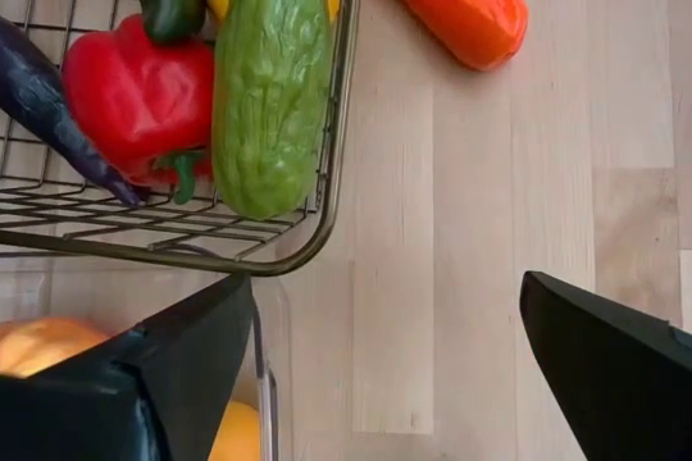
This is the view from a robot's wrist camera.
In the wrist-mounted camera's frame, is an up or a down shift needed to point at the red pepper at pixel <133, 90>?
up
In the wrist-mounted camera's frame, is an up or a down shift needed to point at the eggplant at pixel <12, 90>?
up
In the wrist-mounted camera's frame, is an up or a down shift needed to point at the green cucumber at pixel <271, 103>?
up
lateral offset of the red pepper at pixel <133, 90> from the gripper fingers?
4.3 in to the left
